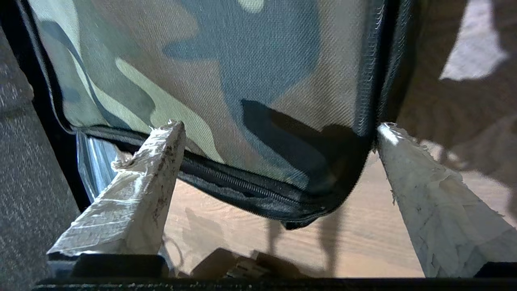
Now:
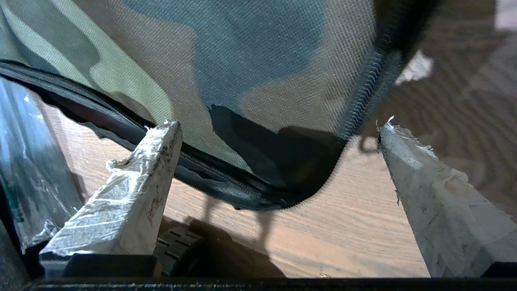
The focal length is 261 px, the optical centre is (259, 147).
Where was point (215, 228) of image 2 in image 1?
[281, 260]
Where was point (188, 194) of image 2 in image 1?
[251, 227]
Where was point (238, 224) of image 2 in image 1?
[303, 254]
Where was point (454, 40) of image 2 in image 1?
[498, 18]
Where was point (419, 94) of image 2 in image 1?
[471, 85]
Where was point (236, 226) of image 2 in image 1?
[301, 256]
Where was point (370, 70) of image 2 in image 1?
[371, 65]
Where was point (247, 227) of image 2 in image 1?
[313, 257]
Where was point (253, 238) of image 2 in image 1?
[321, 268]
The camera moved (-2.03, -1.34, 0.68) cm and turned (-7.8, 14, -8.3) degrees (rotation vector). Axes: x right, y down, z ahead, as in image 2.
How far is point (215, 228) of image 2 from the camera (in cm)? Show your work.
Same point in image 1: (281, 260)
Lens distortion: small
Corrected for the turn = (281, 260) rotated by (7.8, -14, 8.3) degrees = (204, 219)
Parallax in x = 204 - 215 = -11 px
Pixels from centre = 204 - 259 = -55 px
Depth = (focal length * move right - pixels from centre * move ahead) / parallax = (261 * (-2.03) - (-55) * 0.68) / (-11) = (-529.83 - (-37.4)) / (-11) = -492.43 / (-11) = 44.8 cm
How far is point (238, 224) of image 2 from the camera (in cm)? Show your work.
Same point in image 1: (303, 254)
Lens distortion: small
Corrected for the turn = (303, 254) rotated by (7.8, -14, 8.3) degrees = (226, 214)
Parallax in x = 226 - 238 = -12 px
Pixels from centre = 226 - 259 = -33 px
Depth = (focal length * move right - pixels from centre * move ahead) / parallax = (261 * (-2.03) - (-33) * 0.68) / (-12) = (-529.83 - (-22.44)) / (-12) = -507.39 / (-12) = 42.3 cm
